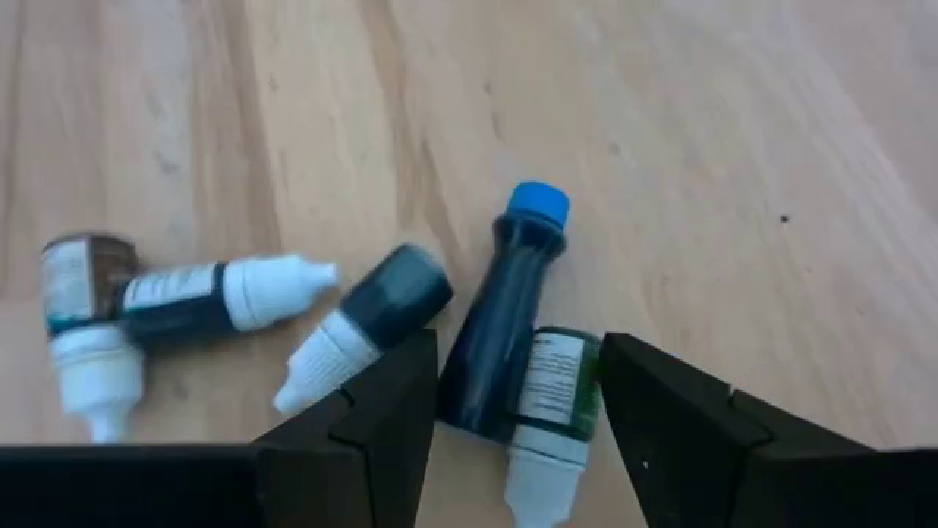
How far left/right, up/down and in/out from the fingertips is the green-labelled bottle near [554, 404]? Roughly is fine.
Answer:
Right: 7mm, down: 7mm, back: 12mm.
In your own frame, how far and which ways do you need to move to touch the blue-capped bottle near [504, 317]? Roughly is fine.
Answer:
Left: 3mm, up: 7mm, back: 0mm.
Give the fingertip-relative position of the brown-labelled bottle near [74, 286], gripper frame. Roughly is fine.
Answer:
Left: 103mm, up: 13mm, forward: 4mm.
